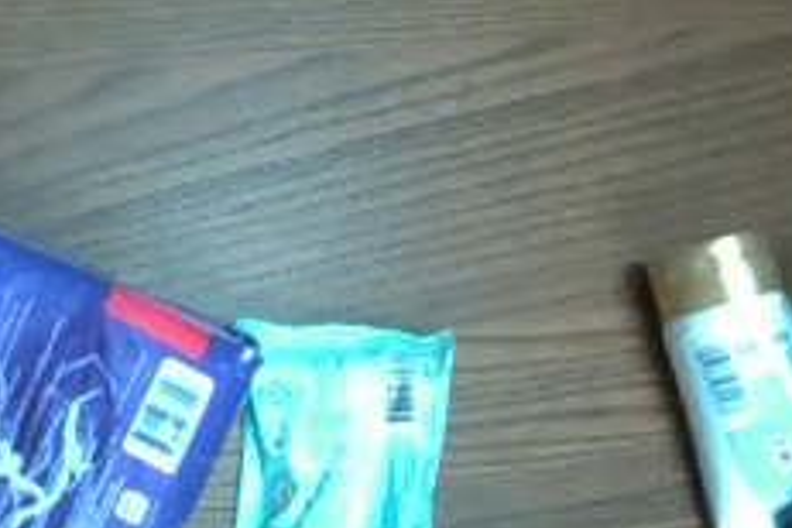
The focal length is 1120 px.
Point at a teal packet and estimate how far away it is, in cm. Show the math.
Location: (348, 409)
Opposite edges: (236, 509), (431, 511)
Size in pixels = √((431 − 236)² + (511 − 509)²) = 195 px
Physical size ≈ 7.0 cm
Distance = focal length × physical size ÷ size in pixels = 1120 × 7.0 ÷ 195 = 40.2 cm
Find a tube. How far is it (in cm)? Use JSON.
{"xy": [766, 420], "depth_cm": 41.3}
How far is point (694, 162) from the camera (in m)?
0.487
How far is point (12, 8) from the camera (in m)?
0.452
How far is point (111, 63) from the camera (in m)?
0.452
